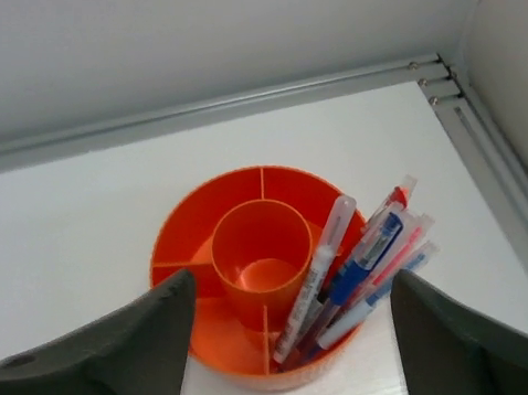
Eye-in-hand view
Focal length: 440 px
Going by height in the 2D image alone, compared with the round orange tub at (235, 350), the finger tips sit higher.
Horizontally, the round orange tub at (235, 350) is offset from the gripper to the left.
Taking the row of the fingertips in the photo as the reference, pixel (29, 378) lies below it.
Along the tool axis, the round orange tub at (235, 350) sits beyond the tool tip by 6.1 cm.
